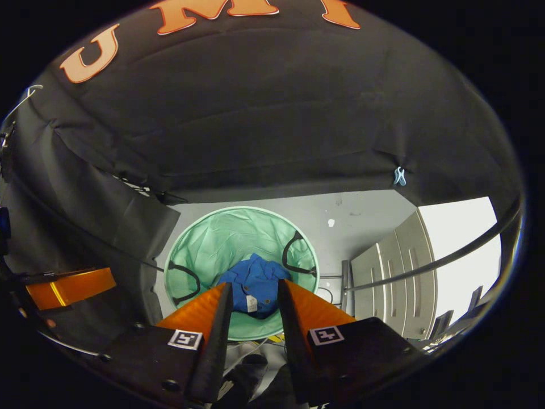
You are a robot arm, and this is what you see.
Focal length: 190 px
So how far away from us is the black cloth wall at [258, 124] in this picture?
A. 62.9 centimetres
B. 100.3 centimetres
A
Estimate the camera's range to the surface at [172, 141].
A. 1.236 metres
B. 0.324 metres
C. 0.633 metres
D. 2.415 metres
C
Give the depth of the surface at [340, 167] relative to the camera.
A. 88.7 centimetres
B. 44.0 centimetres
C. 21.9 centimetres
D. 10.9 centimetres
A
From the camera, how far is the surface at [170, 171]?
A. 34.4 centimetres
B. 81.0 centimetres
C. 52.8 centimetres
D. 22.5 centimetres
B
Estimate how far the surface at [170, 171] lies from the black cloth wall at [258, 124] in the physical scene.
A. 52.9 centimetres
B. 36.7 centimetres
A
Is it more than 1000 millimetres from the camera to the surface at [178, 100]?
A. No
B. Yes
A
